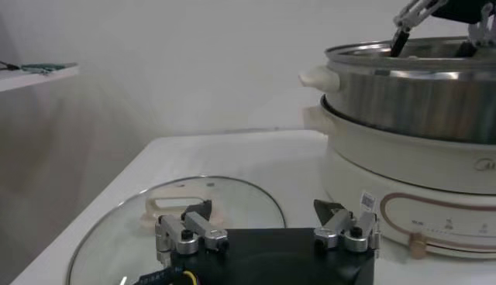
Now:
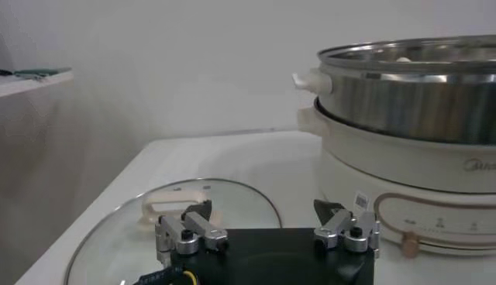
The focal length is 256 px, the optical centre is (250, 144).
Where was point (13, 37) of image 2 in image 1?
[20, 32]
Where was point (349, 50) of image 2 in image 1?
[358, 49]
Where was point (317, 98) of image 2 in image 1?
[324, 96]
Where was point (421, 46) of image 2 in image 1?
[431, 45]
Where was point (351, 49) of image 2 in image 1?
[359, 47]
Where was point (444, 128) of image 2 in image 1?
[455, 126]
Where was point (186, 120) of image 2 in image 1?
[190, 117]
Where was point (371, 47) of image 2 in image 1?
[379, 46]
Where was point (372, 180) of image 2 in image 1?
[379, 180]
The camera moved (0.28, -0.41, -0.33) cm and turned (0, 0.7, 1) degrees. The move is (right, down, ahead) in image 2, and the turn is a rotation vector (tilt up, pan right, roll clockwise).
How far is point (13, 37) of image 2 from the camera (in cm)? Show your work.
In image 1: (20, 32)
Lens distortion: small
Corrected for the turn = (20, 32) rotated by (0, -0.7, -1) degrees = (12, 35)
Shift in y = 35 - 37 = -2 px, too small to triangulate
Depth ≈ 60.6 cm
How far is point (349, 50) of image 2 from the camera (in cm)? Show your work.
In image 1: (358, 49)
Lens distortion: small
Corrected for the turn = (358, 49) rotated by (0, -0.7, -1) degrees = (353, 48)
Shift in x = 353 - 349 = 4 px, too small to triangulate
Depth ≈ 42.8 cm
